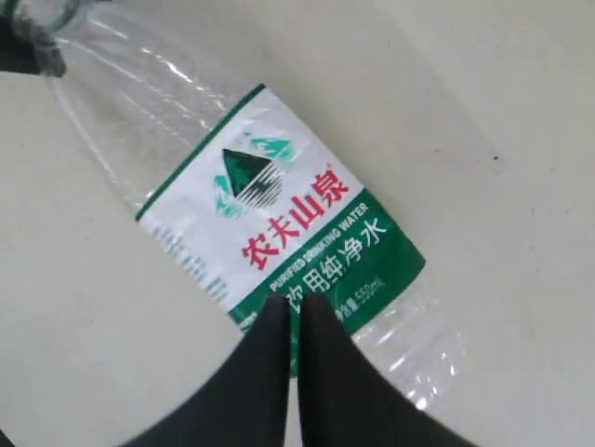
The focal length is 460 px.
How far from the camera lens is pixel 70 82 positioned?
0.22m

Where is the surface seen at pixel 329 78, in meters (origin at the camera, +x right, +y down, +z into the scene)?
(0.014, -0.051, 0.190)

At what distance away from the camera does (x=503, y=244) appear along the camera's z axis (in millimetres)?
192

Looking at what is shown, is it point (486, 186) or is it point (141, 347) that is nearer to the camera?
point (486, 186)

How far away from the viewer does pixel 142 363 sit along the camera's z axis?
10.19 inches

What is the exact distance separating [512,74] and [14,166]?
24.3cm

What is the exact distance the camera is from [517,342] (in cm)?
20.3

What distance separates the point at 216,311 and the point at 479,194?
0.459 ft

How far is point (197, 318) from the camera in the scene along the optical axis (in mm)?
241

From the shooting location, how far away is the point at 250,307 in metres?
0.17

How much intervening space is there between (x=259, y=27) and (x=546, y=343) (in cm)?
18.2

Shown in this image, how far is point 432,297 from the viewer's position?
206mm

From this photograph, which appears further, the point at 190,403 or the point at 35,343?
the point at 35,343

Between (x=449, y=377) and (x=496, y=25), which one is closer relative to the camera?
(x=496, y=25)

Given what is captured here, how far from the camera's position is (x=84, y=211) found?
0.24 meters

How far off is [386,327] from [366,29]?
0.434 feet

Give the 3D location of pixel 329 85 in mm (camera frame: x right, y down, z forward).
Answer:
(14, -49, 191)
